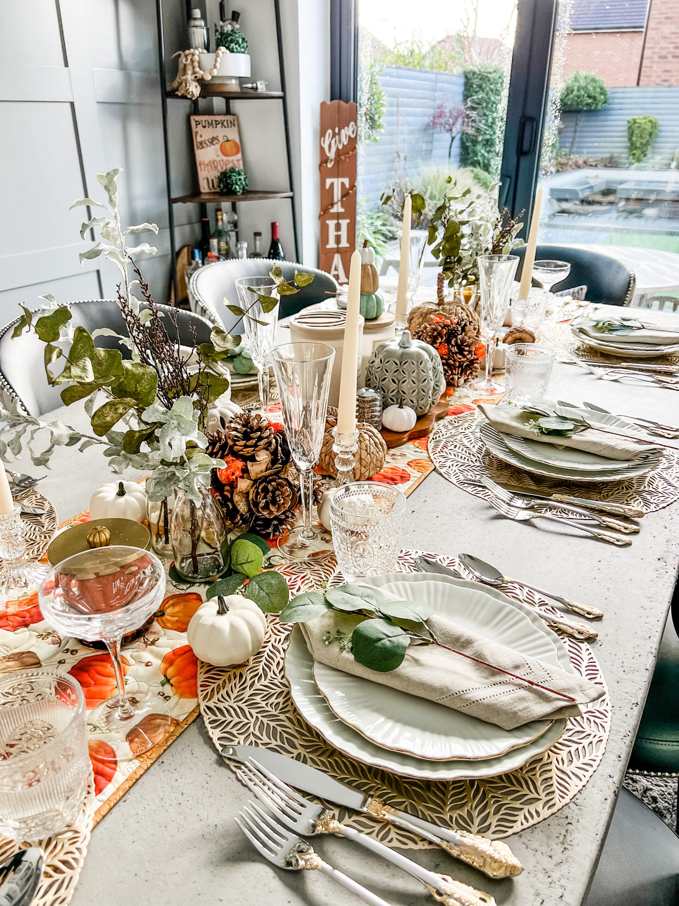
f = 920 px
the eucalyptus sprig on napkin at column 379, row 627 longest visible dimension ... 26.7 centimeters
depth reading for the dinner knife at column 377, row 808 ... 70.2 centimeters
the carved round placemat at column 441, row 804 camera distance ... 71.4 centimeters
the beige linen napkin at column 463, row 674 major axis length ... 25.4 centimeters
